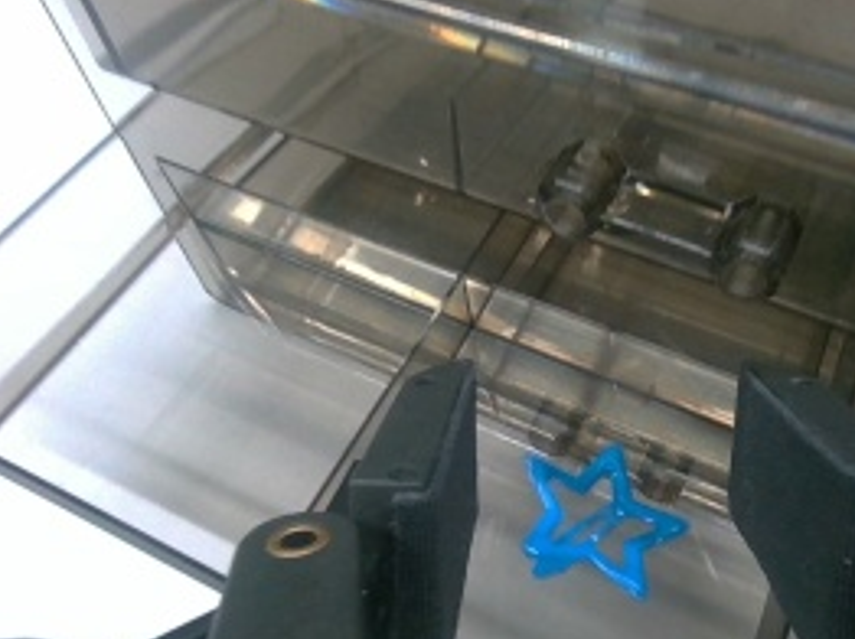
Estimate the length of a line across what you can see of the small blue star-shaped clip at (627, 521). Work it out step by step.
True span ≈ 3.3 cm
Edges: (540, 521), (686, 521)
Span in the image = 686 - 540 = 146 px
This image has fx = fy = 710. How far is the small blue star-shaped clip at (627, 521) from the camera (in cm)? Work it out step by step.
Depth = focal length · true span / span in the image = 710 · 3.3 / 146 = 16.0 cm
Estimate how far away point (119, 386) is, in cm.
17.7
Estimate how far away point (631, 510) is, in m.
0.160
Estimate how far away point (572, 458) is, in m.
0.167
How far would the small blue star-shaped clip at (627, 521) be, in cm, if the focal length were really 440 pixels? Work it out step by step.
Depth = focal length · true span / span in the image = 440 · 3.3 / 146 = 9.9 cm
